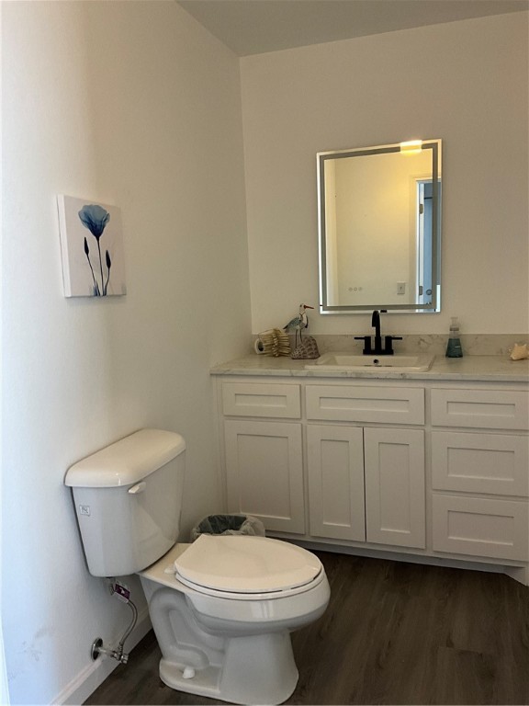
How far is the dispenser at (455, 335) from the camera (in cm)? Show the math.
Edges: (457, 318), (453, 358)
Real span ≈ 19.2 cm
Apparent span = √((457 − 453)² + (358 − 318)²) = 40 px
Focal length ≈ 590 px
Distance from the camera = focal length × real span / apparent span = 590 × 19.2 / 40 = 283.2 cm
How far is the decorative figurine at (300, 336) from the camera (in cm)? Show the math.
Edges: (300, 304), (309, 360)
Real span ≈ 28.5 cm
Apparent span = √((309 − 300)² + (360 − 304)²) = 57 px
Distance from the camera = focal length × real span / apparent span = 590 × 28.5 / 57 = 295.0 cm
